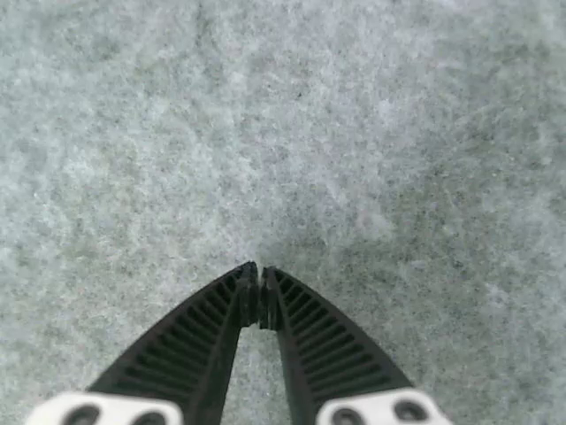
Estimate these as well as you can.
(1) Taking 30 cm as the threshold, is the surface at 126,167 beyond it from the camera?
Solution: No
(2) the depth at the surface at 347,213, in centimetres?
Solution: Approximately 13.8 cm
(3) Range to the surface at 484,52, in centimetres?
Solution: Approximately 13.8 cm
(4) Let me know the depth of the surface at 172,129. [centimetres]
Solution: Approximately 14.2 cm
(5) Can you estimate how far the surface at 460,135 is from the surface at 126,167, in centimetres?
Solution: Approximately 11.6 cm
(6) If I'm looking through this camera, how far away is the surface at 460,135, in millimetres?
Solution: Approximately 137 mm
